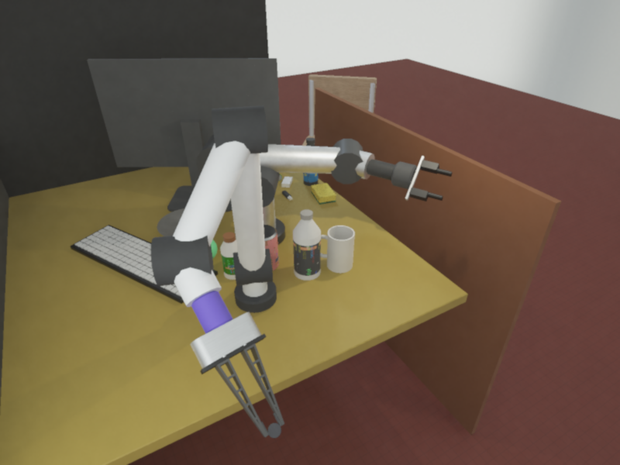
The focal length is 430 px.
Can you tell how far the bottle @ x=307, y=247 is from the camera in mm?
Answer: 1035 millimeters
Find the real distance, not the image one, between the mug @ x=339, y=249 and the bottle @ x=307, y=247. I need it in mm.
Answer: 91 millimeters
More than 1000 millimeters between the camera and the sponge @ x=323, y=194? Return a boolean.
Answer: true
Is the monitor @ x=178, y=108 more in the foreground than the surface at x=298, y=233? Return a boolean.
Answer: false
